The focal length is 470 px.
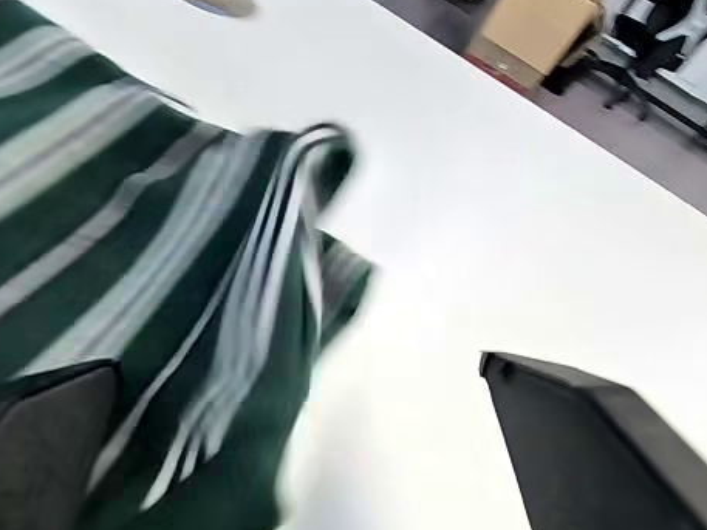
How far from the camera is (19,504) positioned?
0.194ft

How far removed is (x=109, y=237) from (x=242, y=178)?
0.041m

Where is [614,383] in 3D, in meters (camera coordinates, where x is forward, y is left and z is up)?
(0.071, -0.038, -0.018)

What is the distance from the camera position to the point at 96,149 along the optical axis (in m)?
0.133

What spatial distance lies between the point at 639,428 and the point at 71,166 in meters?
0.139

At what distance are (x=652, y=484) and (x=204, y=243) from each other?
0.105 metres

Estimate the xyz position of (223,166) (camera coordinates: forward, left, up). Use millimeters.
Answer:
(144, 40, 30)

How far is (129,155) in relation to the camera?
13.7 cm

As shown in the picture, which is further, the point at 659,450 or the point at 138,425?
the point at 138,425

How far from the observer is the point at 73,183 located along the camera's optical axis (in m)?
0.123

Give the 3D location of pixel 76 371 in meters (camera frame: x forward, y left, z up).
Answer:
(0.078, 0.049, -0.019)

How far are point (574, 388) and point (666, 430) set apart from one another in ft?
0.038

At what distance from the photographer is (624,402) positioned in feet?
0.216

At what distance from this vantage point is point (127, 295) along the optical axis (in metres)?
0.108

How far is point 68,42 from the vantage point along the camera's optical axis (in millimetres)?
161

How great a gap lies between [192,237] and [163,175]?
0.027 meters

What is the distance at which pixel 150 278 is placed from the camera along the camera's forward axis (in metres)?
0.113

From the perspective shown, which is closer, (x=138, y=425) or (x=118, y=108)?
(x=138, y=425)

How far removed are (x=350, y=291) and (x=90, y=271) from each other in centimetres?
6.9

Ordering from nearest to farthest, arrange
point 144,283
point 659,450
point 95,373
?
point 659,450, point 95,373, point 144,283

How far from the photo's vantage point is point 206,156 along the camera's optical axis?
0.146m

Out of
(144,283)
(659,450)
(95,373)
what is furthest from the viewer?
(144,283)

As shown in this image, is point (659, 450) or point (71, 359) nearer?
point (659, 450)
